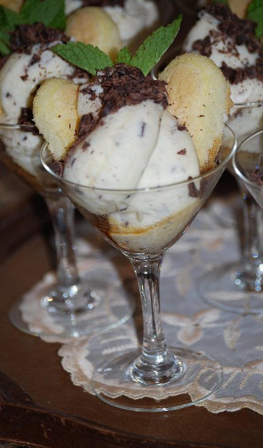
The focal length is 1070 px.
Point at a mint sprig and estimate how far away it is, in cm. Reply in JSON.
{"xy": [123, 55], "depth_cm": 61.7}
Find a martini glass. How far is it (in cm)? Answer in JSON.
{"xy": [146, 253], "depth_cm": 59.7}
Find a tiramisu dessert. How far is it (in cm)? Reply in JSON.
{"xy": [128, 155], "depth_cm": 54.6}
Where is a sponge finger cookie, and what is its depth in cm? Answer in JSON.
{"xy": [199, 102], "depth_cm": 57.5}
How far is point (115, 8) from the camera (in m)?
0.78
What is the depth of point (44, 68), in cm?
66.8
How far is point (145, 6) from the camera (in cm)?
82.1
